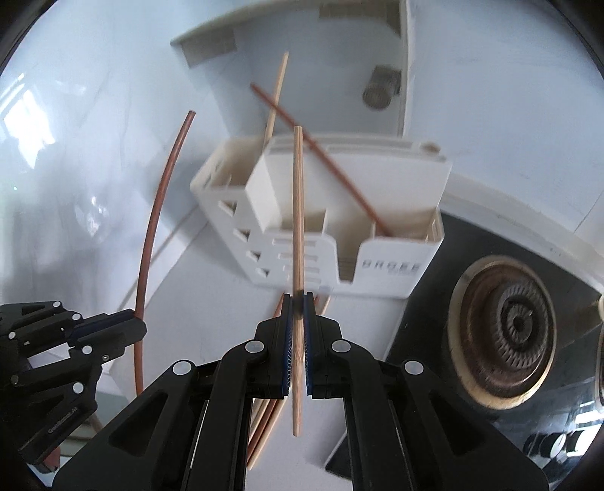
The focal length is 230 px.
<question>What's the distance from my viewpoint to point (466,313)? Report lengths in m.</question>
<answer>0.214 metres</answer>
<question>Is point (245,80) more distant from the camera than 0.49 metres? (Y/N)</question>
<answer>N</answer>
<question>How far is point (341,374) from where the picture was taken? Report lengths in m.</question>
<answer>0.068 metres</answer>
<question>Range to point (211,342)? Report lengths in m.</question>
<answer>0.265 metres</answer>
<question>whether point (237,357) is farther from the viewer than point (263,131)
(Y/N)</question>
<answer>N</answer>
